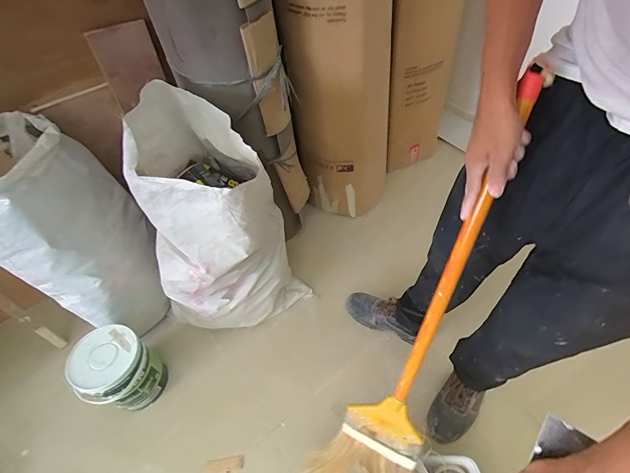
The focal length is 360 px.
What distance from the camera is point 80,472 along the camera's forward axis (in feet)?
3.309

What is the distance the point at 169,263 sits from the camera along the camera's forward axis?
94.0 centimetres

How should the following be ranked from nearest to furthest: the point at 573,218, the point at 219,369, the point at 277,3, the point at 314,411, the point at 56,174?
the point at 573,218, the point at 56,174, the point at 277,3, the point at 314,411, the point at 219,369

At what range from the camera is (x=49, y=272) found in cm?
90.0

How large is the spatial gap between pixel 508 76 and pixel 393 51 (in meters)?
0.881

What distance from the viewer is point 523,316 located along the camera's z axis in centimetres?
60.0

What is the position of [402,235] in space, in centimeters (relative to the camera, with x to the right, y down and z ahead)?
(35.4, -0.5, 142.3)

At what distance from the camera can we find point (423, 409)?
1.068m

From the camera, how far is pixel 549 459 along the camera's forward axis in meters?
0.438

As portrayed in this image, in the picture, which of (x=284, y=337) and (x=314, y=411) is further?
(x=284, y=337)

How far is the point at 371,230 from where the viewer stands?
1476 mm

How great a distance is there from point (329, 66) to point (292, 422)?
102.0 centimetres

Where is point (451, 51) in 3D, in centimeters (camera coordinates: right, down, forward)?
(53.3, -71.9, 134.5)

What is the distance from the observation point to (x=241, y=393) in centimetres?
112.1

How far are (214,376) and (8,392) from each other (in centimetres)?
59.0

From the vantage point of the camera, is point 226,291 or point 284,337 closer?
point 226,291

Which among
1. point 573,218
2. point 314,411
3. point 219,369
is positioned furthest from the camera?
point 219,369

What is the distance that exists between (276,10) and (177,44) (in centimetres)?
30.0

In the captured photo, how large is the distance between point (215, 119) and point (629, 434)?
92.3 centimetres

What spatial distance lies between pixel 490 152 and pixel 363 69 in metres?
0.753

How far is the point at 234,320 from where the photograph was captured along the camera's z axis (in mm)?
1152

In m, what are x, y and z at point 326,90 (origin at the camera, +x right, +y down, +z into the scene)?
(0.037, -0.442, 1.067)
